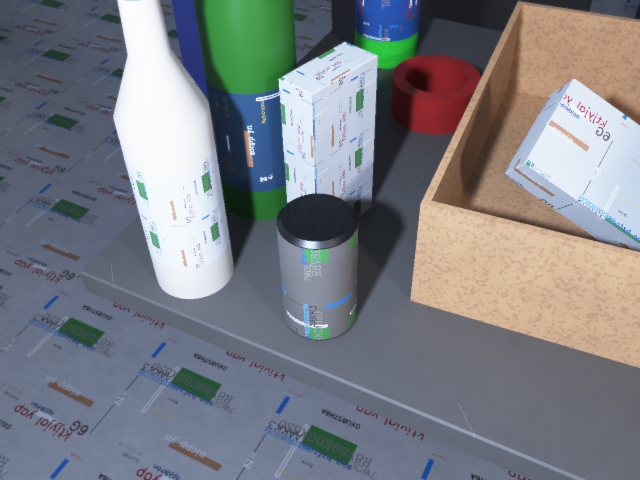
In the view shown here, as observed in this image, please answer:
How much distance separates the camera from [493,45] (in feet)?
3.263

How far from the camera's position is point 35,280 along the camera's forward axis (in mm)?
1575

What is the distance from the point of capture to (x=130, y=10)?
0.481 meters

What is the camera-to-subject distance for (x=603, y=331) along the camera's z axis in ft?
1.894

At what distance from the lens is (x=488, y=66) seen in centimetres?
72.0

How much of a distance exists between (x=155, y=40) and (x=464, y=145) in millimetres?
313

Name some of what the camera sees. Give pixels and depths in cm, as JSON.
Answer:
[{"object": "box", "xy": [331, 126], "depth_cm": 61.7}]

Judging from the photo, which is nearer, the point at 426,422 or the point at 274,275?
the point at 426,422

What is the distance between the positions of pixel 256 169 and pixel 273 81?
9.8 cm

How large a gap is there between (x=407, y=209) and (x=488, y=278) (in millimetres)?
173

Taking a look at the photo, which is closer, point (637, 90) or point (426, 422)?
point (426, 422)

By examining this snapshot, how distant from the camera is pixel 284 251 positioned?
55.3 cm

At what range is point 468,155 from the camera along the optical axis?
0.714 metres

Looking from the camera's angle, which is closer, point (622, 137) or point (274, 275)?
point (622, 137)

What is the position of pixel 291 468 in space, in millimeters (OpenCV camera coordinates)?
(-51, 408, 1229)

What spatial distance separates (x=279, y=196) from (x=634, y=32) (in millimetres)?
454

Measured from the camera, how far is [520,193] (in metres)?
0.752

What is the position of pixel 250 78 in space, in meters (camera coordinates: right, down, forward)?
(-0.062, -0.144, 0.614)
